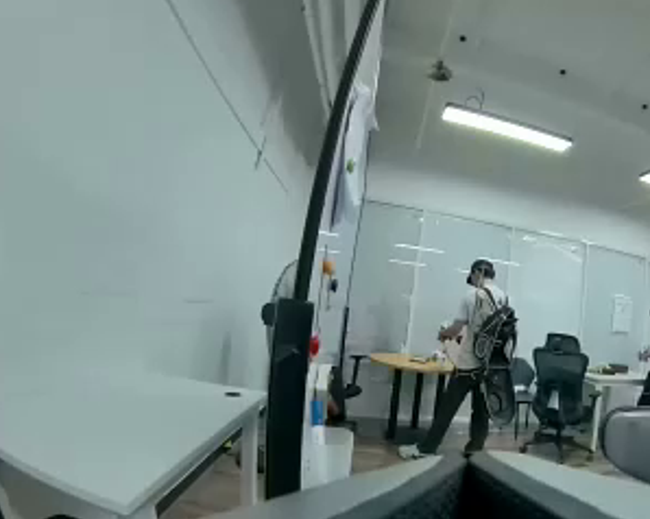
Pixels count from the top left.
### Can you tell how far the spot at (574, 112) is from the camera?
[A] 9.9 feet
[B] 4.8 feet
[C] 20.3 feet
A

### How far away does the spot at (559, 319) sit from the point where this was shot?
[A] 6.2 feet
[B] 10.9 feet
B

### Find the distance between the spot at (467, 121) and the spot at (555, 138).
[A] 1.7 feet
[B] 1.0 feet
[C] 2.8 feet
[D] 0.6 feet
C

